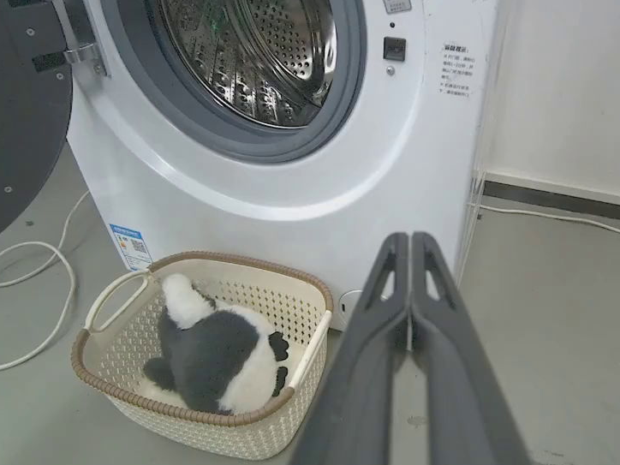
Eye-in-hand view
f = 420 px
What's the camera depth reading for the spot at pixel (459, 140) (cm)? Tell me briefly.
It's 41.2 centimeters away.
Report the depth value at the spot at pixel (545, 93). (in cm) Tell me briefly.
The camera is 81.0 centimeters from the spot at pixel (545, 93).
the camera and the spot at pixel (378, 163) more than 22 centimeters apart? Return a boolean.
true
